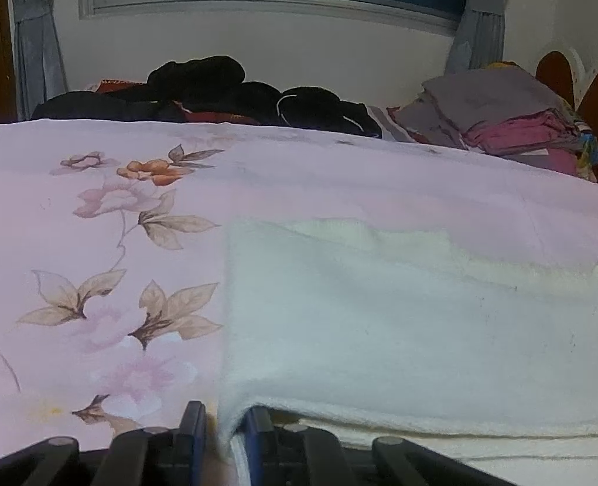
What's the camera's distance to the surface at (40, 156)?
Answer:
14 in.
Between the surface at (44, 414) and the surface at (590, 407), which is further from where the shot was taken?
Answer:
The more distant is the surface at (590, 407).
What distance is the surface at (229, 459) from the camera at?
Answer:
It's roughly 5 in from the lens.
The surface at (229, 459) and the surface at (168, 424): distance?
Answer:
The distance is about 1 in.
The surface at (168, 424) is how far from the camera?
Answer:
About 6 in from the camera.
